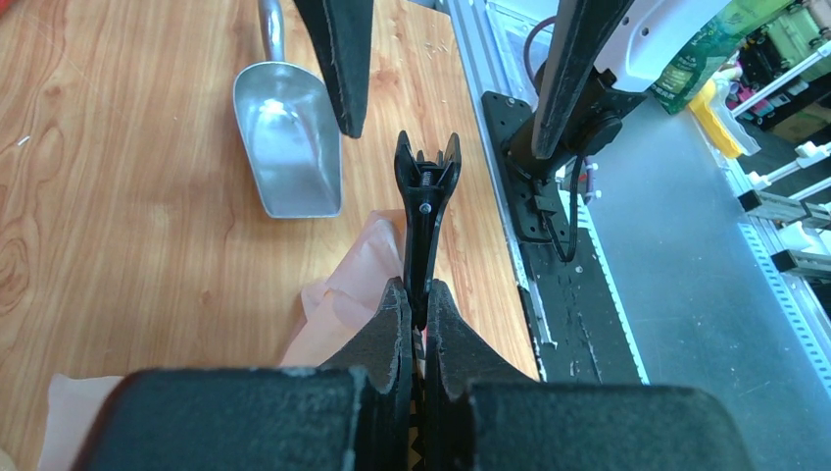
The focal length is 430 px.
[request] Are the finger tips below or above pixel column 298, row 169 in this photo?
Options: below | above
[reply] below
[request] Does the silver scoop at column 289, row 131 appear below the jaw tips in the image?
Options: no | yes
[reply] no
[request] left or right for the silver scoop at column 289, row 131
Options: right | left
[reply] left
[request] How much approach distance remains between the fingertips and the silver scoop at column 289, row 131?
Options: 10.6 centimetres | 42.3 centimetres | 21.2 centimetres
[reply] 21.2 centimetres
